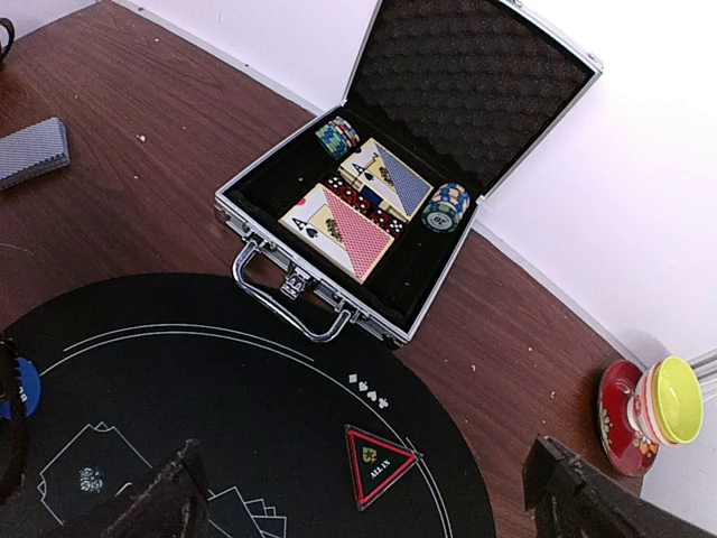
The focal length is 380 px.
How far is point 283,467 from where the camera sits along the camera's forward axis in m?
0.25

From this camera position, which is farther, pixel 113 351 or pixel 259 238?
pixel 259 238

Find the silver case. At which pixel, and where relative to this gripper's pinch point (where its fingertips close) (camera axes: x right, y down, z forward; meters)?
[336,308], offset (-0.024, -0.019, 0.220)

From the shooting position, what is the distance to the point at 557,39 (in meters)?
0.25

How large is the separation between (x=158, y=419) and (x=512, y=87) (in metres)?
0.41

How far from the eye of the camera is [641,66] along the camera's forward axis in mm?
255

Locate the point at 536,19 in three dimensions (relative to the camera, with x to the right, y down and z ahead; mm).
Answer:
(143, -205, 248)

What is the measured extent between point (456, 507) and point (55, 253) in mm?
406

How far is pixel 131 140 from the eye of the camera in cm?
33.3

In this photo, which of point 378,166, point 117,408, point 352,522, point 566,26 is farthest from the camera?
point 378,166

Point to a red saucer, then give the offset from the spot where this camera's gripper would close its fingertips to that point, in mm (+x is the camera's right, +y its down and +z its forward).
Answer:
[616,416], offset (317, 135, 288)

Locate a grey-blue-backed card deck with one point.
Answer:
(31, 151)

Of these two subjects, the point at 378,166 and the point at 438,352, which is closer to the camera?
the point at 438,352

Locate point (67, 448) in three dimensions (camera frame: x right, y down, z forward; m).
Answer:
(-0.211, 0.130, 0.191)

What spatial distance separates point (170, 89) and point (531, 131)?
41.1 centimetres

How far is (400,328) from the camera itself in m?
0.30

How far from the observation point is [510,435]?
0.33 m

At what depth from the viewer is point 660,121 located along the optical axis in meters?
0.28

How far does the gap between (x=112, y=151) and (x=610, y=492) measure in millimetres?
436

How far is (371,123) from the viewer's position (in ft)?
1.35
